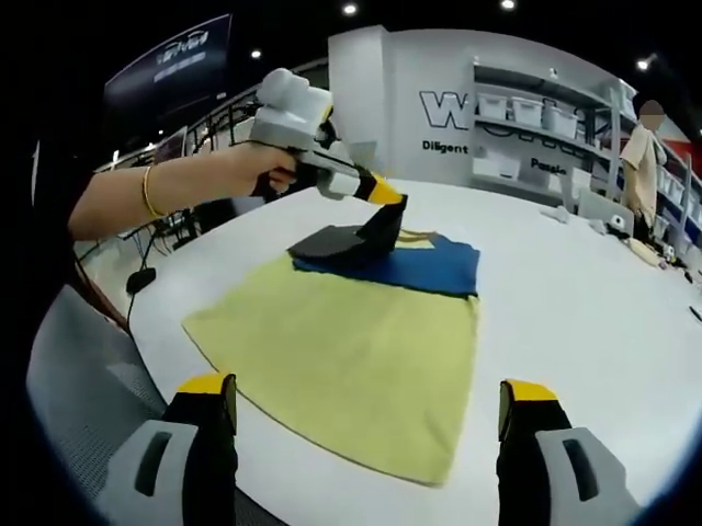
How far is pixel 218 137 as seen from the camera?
395.2cm

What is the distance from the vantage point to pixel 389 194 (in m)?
0.245

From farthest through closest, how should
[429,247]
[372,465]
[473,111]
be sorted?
1. [473,111]
2. [429,247]
3. [372,465]

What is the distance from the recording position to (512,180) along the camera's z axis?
1632mm

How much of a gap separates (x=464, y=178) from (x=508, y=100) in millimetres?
1117

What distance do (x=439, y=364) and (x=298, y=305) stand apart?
0.192 meters

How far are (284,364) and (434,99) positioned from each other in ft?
9.373

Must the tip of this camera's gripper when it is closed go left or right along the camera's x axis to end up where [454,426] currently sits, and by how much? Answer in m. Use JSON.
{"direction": "right", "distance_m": 0.065}

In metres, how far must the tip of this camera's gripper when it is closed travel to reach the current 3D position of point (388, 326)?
0.137

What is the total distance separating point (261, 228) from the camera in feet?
1.886

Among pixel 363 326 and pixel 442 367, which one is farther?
pixel 363 326

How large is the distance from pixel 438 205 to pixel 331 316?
556 mm

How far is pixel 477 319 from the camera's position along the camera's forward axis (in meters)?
0.259

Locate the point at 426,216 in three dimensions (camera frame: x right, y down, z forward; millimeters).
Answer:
(167, -154, 591)

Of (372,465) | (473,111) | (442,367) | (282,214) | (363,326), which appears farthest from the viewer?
(473,111)

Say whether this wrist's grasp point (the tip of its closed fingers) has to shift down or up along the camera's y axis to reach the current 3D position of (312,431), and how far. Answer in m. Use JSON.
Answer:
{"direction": "down", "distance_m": 0.076}

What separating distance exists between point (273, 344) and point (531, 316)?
0.333m

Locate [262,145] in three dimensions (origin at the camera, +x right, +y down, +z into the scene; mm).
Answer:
(-95, -122, 179)

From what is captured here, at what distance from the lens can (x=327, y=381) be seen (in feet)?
0.662

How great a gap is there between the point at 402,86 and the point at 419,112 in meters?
0.406

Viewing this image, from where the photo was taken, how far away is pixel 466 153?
217.1 cm

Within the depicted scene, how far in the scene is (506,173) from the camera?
5.740 ft

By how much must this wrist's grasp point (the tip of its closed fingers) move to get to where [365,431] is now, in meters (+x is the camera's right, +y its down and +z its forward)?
(-0.009, 0.073, 0.030)

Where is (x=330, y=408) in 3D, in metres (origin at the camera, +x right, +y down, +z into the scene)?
(-0.029, 0.118, 0.178)

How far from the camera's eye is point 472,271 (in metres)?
0.342

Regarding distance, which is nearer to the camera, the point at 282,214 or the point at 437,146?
the point at 282,214

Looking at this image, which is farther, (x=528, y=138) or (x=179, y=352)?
(x=528, y=138)
